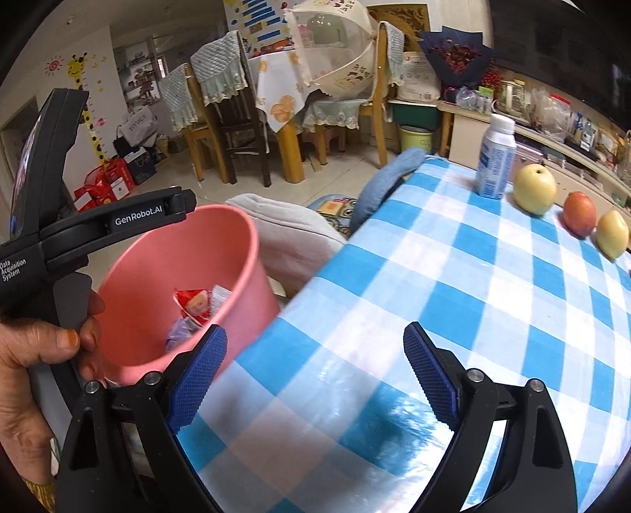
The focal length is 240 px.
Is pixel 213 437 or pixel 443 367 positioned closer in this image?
pixel 443 367

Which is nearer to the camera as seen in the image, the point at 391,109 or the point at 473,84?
the point at 473,84

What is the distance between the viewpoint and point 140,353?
221 millimetres

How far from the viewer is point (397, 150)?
1.482 m

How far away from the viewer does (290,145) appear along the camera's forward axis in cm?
121.2

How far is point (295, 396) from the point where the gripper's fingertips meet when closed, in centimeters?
7.2

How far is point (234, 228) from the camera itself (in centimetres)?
25.8

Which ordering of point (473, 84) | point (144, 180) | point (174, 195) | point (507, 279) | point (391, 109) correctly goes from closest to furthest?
point (174, 195)
point (507, 279)
point (473, 84)
point (391, 109)
point (144, 180)

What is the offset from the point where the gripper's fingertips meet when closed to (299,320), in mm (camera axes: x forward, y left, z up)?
(78, 17, -15)

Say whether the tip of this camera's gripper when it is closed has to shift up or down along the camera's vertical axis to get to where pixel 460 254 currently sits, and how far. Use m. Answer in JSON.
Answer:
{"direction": "up", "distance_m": 0.044}

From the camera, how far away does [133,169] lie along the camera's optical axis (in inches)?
80.94

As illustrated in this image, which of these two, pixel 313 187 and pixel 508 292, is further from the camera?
pixel 313 187

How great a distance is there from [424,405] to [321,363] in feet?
0.283

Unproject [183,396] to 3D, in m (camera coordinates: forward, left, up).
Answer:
(0.065, 0.046, -0.047)

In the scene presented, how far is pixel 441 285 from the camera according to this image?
21.2cm

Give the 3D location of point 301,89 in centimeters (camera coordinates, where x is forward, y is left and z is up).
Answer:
(97.9, 7.7, 84.6)

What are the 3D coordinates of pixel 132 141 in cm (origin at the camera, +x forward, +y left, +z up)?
(198.4, 218.3, 141.7)

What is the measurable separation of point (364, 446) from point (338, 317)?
11.0 centimetres

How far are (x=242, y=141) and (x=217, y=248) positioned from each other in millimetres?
1470

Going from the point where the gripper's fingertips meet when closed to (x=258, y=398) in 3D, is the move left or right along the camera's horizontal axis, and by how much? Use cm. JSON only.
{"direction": "left", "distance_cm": 4.6}

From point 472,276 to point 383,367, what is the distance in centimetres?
13.6

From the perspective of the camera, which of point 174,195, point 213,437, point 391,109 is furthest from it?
point 391,109

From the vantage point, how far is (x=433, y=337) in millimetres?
177

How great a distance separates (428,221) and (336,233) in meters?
0.118

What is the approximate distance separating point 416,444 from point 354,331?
10.5 cm

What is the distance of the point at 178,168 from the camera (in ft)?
7.118

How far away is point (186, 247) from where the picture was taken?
292mm
